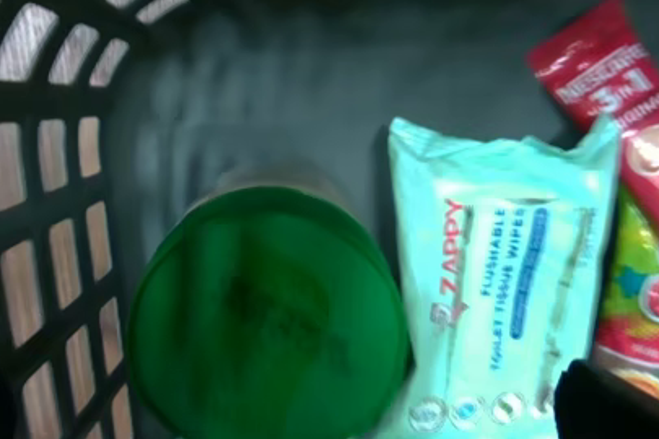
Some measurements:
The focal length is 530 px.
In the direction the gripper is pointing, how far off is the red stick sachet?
11.8 cm
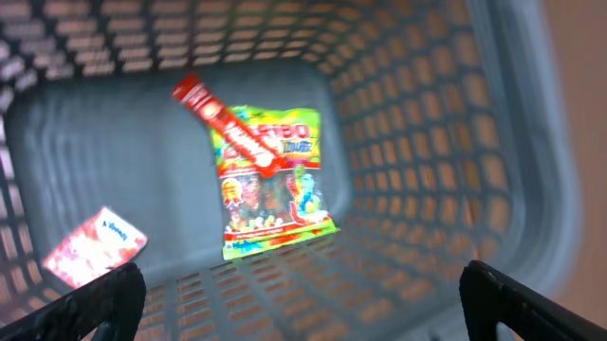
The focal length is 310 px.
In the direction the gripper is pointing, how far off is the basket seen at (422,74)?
23.8 cm
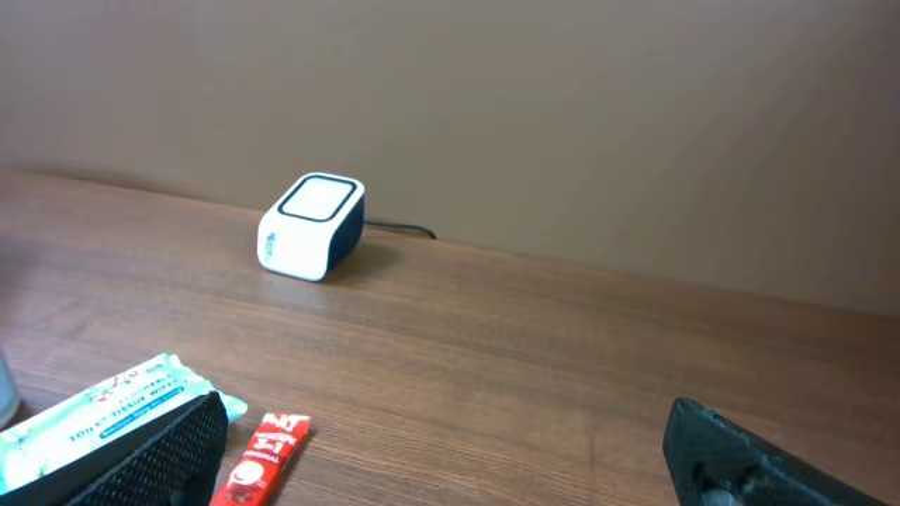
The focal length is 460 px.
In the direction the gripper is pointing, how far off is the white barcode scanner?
38.9 cm
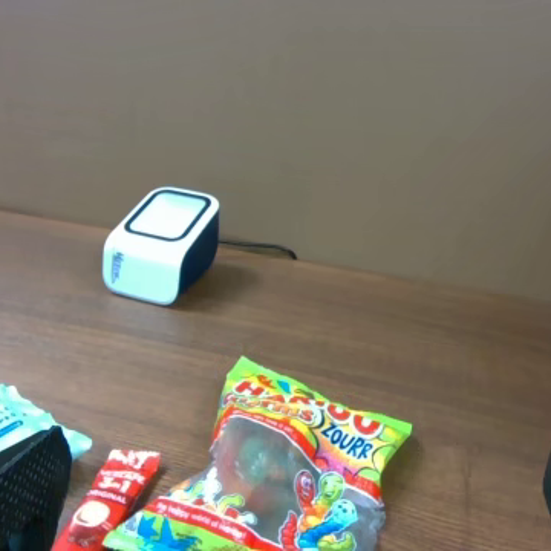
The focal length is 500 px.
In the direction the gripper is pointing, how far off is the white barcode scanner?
38.8 cm
